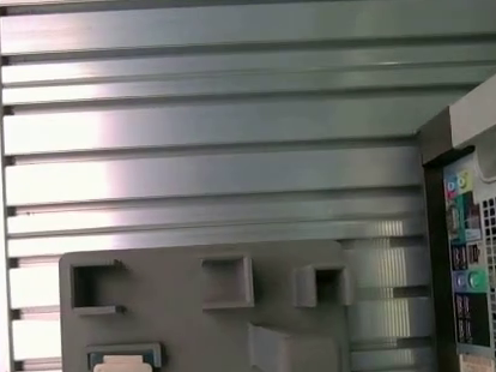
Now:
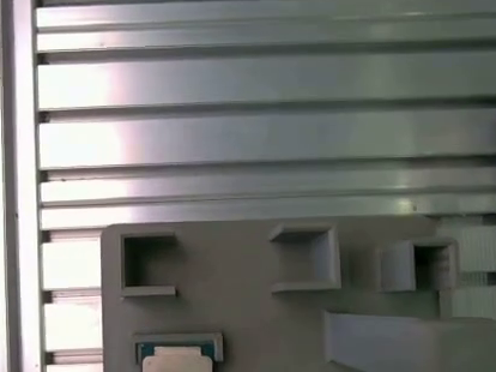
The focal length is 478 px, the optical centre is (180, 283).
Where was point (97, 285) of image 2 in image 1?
[57, 303]
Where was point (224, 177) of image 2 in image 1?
[164, 209]
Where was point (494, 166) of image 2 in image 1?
[395, 196]
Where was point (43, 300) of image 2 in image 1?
[12, 317]
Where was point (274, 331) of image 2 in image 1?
[207, 341]
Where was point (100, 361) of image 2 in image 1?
[60, 368]
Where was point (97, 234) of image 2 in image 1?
[57, 261]
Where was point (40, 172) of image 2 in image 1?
[7, 208]
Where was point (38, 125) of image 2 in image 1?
[5, 168]
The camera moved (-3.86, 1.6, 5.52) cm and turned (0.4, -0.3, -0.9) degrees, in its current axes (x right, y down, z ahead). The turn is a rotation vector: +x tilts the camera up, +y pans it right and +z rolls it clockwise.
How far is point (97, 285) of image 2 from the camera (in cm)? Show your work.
Same point in image 1: (57, 303)
Lens distortion: small
Without the rotation = (57, 303) rotated by (-0.4, 0.3, 0.9) degrees = (59, 304)
Parallax in x = 59 − 97 = -38 px
Pixels from centre = 59 − 180 = -121 px
Depth = (focal length × move right − pixels from centre × move ahead) ÷ parallax = (478 × (-3.86) − (-121) × 5.52) ÷ (-38) = (-1845.08 − (-667.92)) ÷ (-38) = -1177.16 ÷ (-38) = 31.0 cm
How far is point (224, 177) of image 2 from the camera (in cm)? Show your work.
Same point in image 1: (164, 209)
Lens distortion: small
Without the rotation = (164, 209) rotated by (-0.4, 0.3, 0.9) degrees = (168, 212)
Parallax in x = 168 − 224 = -56 px
Pixels from centre = 168 − 180 = -12 px
Depth = (focal length × move right − pixels from centre × move ahead) ÷ parallax = (478 × (-3.86) − (-12) × 5.52) ÷ (-56) = (-1845.08 − (-66.24)) ÷ (-56) = -1778.84 ÷ (-56) = 31.8 cm
